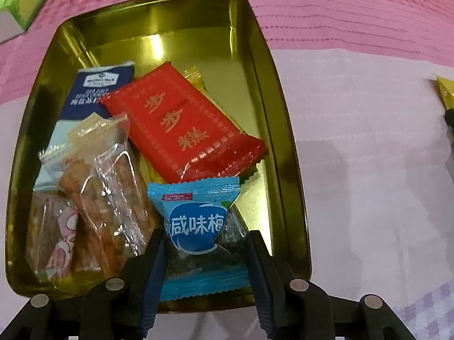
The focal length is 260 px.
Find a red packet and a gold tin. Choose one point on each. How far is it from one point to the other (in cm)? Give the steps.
Red packet: pixel (187, 138), depth ≈ 14.4 cm
Gold tin: pixel (210, 30), depth ≈ 22.5 cm
Difference in the image plane ≈ 12.1 cm
Depth difference = 22.5 - 14.4 = 8.1 cm
Straight-line distance = √(difference in the image plane² + depth difference²) = √(12.1² + 8.1²) = 14.6 cm
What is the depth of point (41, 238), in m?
0.124
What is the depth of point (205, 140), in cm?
14.2
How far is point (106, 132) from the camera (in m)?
0.142
